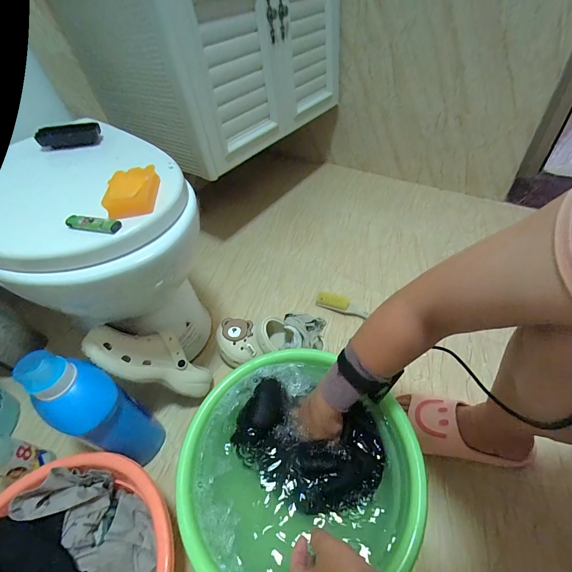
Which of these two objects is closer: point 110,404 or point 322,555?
point 322,555

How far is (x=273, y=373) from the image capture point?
576mm

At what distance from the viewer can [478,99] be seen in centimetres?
85.6

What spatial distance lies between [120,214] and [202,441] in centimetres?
38.8

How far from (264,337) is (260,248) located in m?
0.399

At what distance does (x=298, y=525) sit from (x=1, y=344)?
0.765 meters

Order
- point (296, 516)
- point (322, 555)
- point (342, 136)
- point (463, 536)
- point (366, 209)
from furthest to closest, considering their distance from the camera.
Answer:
1. point (342, 136)
2. point (366, 209)
3. point (463, 536)
4. point (296, 516)
5. point (322, 555)

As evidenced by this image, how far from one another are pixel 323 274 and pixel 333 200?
38.7cm

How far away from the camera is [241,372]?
577 mm

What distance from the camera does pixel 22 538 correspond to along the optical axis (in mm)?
439

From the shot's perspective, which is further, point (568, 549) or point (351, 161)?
point (351, 161)

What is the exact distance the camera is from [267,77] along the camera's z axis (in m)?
0.837

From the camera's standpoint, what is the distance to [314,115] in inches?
40.74

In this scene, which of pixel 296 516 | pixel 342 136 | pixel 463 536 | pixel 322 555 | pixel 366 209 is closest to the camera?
pixel 322 555

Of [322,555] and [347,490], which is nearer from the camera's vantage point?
[322,555]

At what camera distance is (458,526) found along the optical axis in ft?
1.617

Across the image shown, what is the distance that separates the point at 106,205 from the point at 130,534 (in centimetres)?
51.3

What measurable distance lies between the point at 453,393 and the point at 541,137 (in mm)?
896

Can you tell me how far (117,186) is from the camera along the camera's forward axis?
1.358 feet

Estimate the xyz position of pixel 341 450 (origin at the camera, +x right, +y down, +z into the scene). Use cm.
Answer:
(9.0, 26.5, 48.6)

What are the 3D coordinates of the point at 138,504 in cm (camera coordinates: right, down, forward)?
(-24.8, 36.7, 50.6)

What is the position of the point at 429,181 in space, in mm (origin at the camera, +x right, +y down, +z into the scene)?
(538, -393, 1133)

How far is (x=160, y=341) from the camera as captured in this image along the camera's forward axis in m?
0.588
